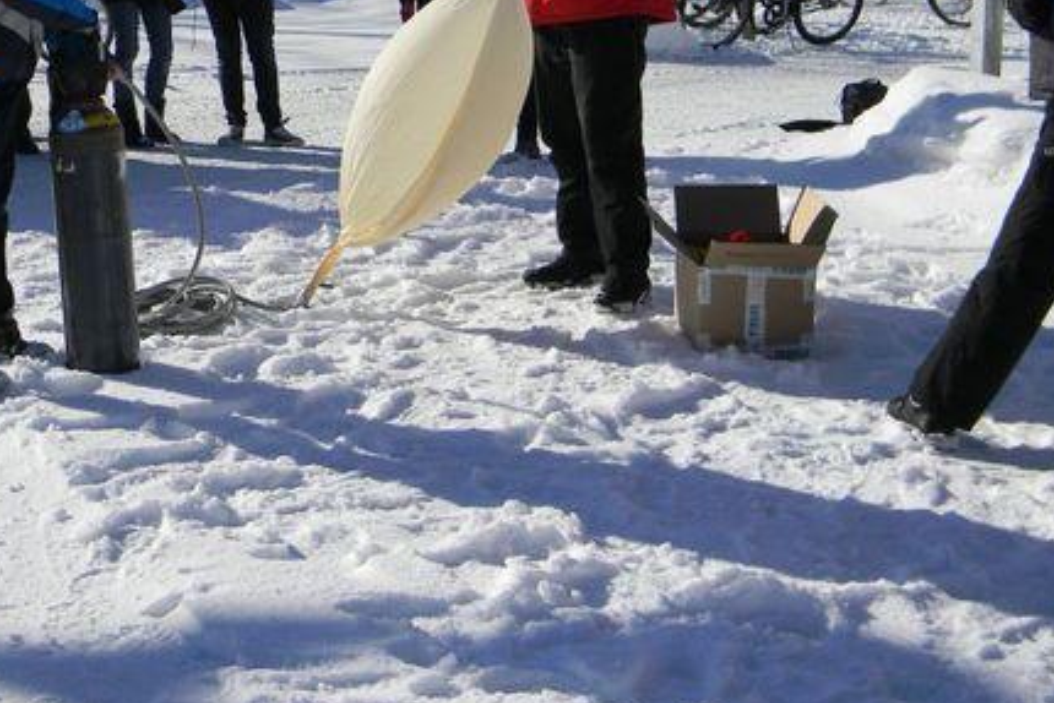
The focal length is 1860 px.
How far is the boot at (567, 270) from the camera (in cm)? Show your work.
Edges: (523, 275), (602, 269)
True size ≈ 27.7 cm
Apparent size = √((602 − 523)² + (275 − 269)²) = 79 px
Distance = focal length × true size / apparent size = 1860 × 27.7 / 79 = 652.2 cm
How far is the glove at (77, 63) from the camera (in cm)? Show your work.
Edges: (77, 30), (77, 107)
True size ≈ 22.1 cm
Apparent size = 107 − 30 = 77 px
Distance = focal length × true size / apparent size = 1860 × 22.1 / 77 = 533.8 cm
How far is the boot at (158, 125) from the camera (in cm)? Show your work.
Edges: (149, 98), (162, 145)
True size ≈ 25.0 cm
Apparent size = √((162 − 149)² + (145 − 98)²) = 49 px
Distance = focal length × true size / apparent size = 1860 × 25.0 / 49 = 949.0 cm
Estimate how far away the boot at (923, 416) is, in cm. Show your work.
Edges: (892, 398), (947, 438)
True size ≈ 17.5 cm
Apparent size = √((947 − 892)² + (438 − 398)²) = 68 px
Distance = focal length × true size / apparent size = 1860 × 17.5 / 68 = 478.7 cm
